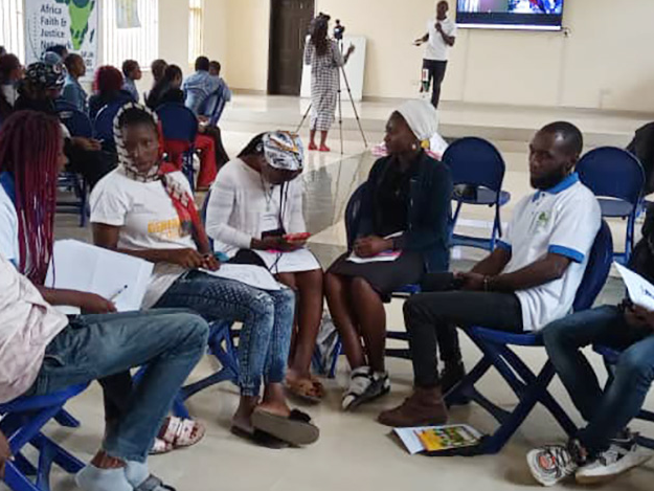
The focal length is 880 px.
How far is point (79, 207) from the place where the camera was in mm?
6628

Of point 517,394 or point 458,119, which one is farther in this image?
point 458,119

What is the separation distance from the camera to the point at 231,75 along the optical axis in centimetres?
1667

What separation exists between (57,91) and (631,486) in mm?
3859

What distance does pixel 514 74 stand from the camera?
49.1 feet

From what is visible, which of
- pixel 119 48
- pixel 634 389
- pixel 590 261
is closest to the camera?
pixel 634 389

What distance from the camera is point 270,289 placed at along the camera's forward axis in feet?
9.78

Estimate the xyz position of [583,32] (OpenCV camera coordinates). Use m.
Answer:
(4.21, -3.49, 14.47)

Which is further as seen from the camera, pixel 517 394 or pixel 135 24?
pixel 135 24

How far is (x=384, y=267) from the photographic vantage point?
130 inches

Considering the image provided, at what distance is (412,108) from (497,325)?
3.04 ft

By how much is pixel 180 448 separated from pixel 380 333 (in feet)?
2.85

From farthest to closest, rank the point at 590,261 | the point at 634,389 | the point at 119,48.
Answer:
1. the point at 119,48
2. the point at 590,261
3. the point at 634,389

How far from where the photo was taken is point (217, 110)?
8493 millimetres

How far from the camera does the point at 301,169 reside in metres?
3.29

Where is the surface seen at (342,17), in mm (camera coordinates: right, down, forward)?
(280, -4047, 15653)

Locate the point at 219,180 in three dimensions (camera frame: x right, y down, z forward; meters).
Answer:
(-0.41, -0.24, 3.33)

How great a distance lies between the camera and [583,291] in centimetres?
303

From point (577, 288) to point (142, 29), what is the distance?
1125 cm

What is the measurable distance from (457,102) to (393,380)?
12.3 metres

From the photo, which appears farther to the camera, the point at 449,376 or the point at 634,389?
the point at 449,376

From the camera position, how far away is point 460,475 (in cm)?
275

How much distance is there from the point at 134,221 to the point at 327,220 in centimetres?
371
